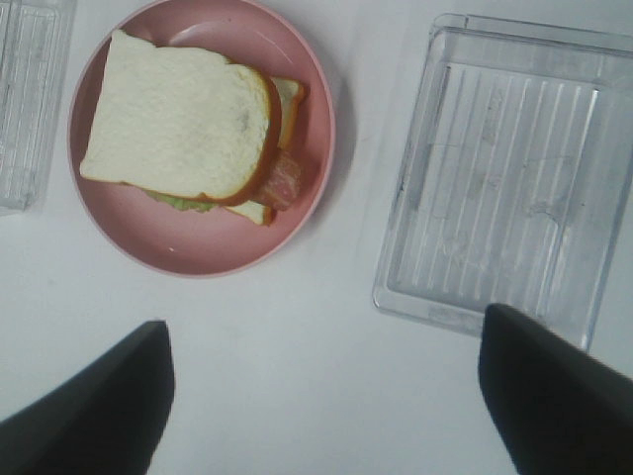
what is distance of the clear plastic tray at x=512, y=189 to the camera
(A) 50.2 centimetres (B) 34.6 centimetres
B

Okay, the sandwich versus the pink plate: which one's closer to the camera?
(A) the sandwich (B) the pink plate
A

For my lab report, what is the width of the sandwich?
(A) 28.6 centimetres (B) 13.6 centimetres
B

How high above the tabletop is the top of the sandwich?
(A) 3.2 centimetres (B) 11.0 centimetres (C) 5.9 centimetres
C

